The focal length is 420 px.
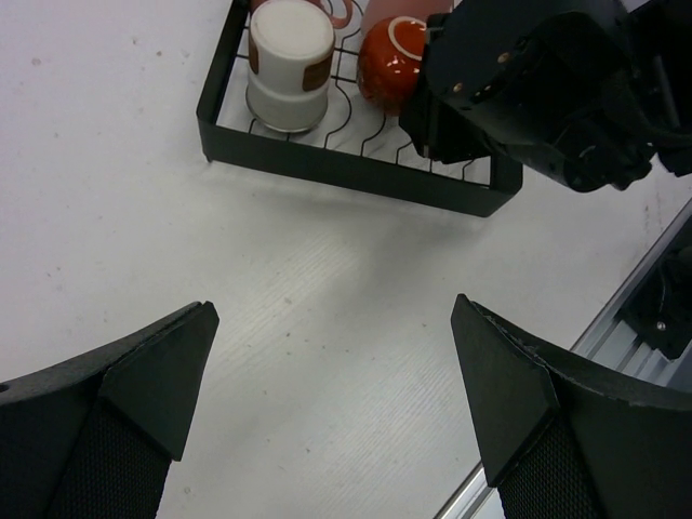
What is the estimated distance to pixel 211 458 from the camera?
12.44 inches

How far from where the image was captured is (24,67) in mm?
386

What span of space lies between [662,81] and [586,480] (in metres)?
0.187

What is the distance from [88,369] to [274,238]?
0.299m

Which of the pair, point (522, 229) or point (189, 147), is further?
point (522, 229)

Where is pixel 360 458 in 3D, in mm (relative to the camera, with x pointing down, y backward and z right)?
(158, -338, 6)

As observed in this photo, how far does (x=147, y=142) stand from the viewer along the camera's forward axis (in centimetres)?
38.7

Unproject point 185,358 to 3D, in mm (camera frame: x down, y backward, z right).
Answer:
(29, -128, -51)

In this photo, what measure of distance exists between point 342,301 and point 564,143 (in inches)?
8.94

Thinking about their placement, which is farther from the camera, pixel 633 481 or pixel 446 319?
pixel 446 319

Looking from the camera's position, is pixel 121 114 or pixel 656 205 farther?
pixel 656 205

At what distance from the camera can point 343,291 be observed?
380 millimetres

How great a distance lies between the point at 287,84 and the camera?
33.9 centimetres

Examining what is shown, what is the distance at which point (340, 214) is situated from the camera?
40.4 cm

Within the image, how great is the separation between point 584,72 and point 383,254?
0.813ft

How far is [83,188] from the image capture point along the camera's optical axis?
0.361 meters

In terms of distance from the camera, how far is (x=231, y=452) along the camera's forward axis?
1.051ft

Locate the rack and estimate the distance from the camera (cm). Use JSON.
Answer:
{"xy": [346, 168], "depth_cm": 35.8}
